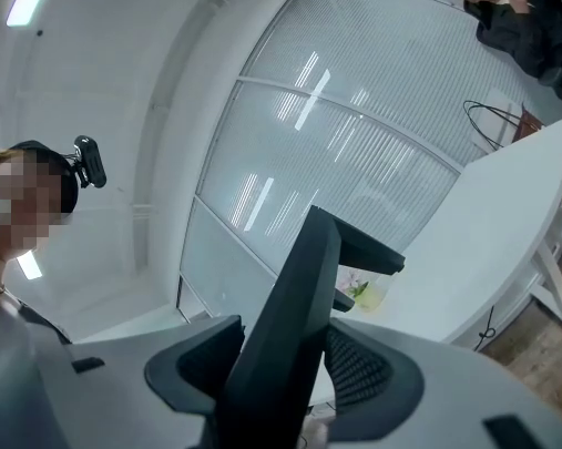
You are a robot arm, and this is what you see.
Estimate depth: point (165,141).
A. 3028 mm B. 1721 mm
B
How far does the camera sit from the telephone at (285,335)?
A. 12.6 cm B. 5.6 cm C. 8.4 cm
C
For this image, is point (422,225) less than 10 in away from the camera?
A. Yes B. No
B
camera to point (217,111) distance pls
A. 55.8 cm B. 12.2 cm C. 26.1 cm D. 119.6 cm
D
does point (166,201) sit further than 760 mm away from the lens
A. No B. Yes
B
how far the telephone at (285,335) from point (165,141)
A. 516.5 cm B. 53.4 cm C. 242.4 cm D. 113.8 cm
C
